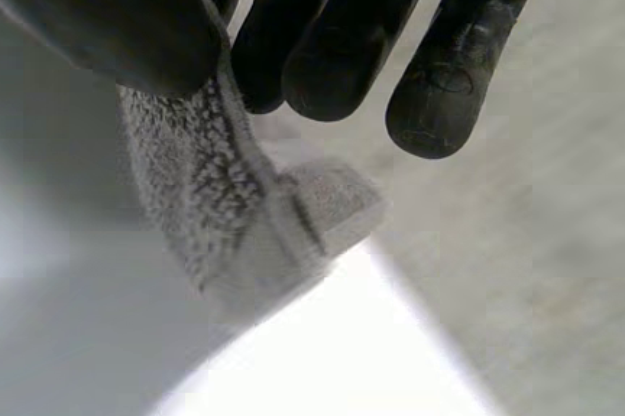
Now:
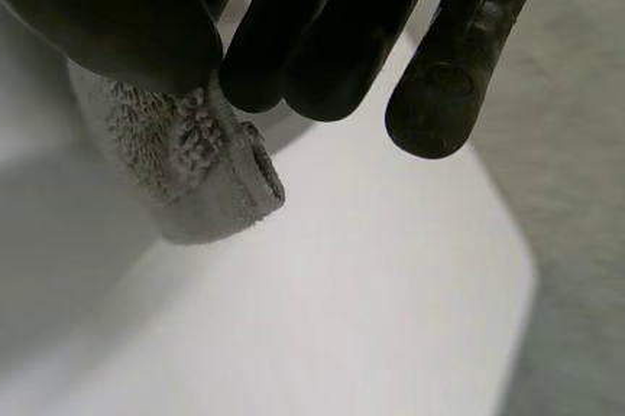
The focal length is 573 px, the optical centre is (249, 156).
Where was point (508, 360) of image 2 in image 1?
out of view
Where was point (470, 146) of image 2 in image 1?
[486, 400]
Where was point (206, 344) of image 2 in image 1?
out of view
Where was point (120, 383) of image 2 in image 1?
out of view
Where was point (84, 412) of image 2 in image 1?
out of view
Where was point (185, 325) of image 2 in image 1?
out of view
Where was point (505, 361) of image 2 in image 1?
out of view
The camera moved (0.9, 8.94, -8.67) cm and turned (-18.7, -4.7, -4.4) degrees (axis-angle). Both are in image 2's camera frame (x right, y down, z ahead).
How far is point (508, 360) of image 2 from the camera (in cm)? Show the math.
Match in image 1: out of view, so can't triangulate
Depth by eye ≈ 55.9 cm
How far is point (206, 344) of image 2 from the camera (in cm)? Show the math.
Match in image 1: out of view, so can't triangulate
Depth by eye ≈ 30.0 cm
